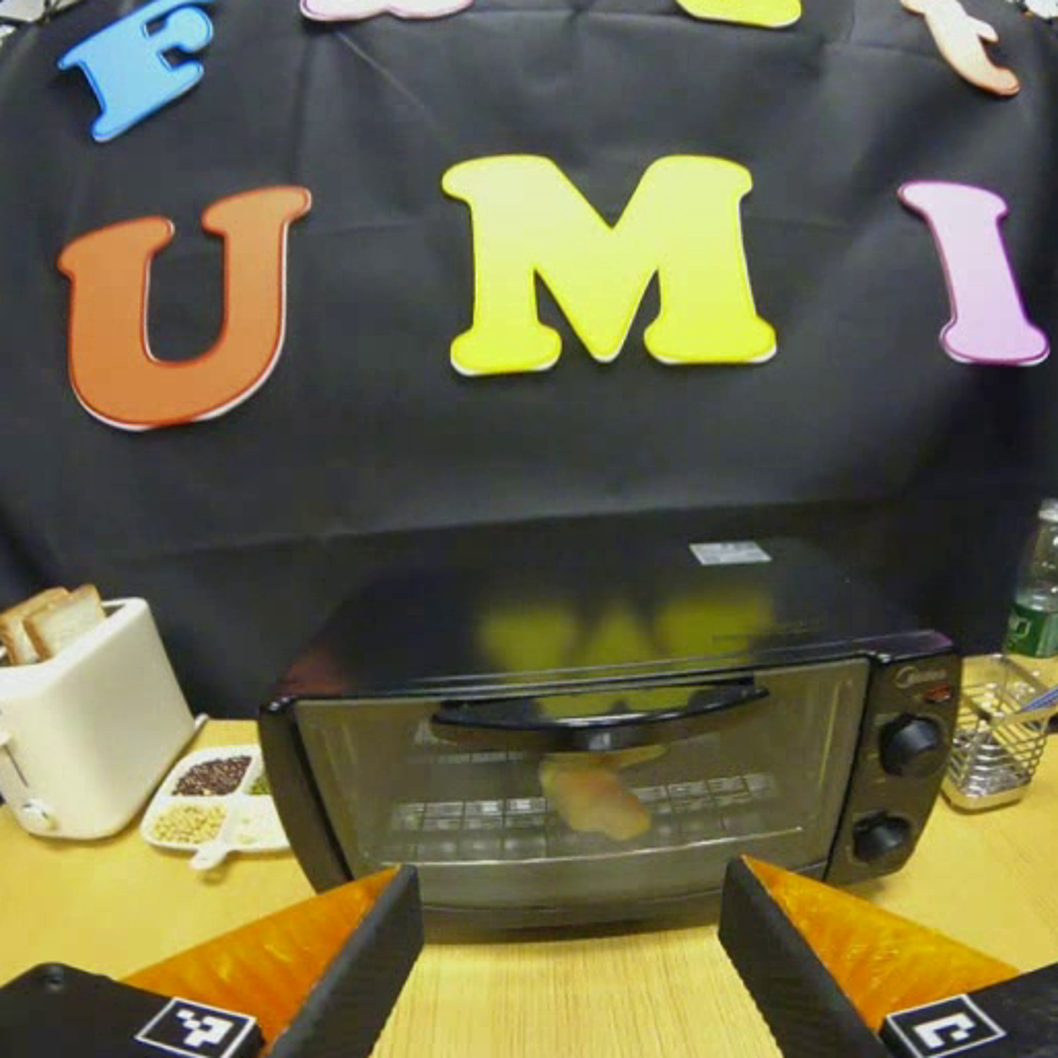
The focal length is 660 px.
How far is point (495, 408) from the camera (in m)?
0.594
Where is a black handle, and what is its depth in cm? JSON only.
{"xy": [492, 723], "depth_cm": 23.3}
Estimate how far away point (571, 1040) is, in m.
0.252
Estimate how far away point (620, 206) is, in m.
0.564
